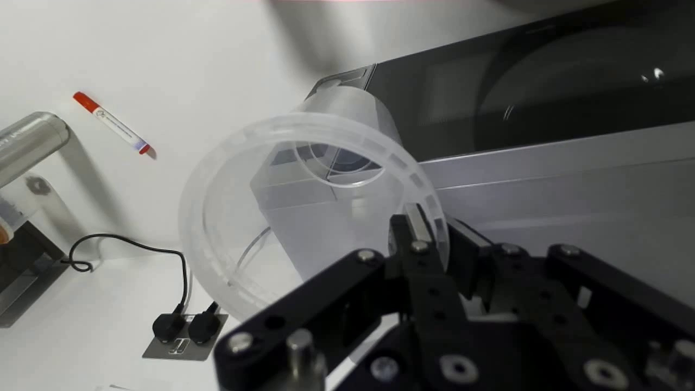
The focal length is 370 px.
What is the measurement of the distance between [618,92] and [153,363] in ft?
2.39

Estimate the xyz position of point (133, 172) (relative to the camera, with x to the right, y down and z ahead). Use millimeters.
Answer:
(-404, -44, 720)

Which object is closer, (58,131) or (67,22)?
(67,22)

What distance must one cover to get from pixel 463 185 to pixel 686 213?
0.446 ft

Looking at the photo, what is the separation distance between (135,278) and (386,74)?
758 millimetres

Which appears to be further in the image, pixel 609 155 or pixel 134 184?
pixel 134 184

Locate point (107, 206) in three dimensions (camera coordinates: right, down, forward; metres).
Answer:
(-0.509, 0.024, 0.809)

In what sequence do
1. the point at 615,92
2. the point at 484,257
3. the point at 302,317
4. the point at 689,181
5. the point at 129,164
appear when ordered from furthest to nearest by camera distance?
the point at 129,164 > the point at 615,92 > the point at 689,181 > the point at 484,257 > the point at 302,317

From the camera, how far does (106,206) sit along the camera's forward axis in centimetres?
81.3

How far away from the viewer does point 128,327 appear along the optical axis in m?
0.73

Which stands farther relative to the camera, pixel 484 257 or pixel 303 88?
pixel 303 88

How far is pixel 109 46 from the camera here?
1.807 ft

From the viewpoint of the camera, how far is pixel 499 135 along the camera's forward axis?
25.3 centimetres

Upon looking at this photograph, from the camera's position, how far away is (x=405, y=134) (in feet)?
0.97

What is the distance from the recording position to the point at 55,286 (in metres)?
0.96

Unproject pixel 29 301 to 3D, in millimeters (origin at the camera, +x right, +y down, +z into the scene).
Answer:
(-776, 265, 925)

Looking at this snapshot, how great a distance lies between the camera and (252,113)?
0.57 meters

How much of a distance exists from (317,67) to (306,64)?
1.6 cm

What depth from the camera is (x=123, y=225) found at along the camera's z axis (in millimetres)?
842

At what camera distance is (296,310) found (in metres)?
0.10

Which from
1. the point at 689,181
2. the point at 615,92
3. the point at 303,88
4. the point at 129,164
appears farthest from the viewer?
the point at 129,164

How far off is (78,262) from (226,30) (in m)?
0.83

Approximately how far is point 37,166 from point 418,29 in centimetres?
80.9
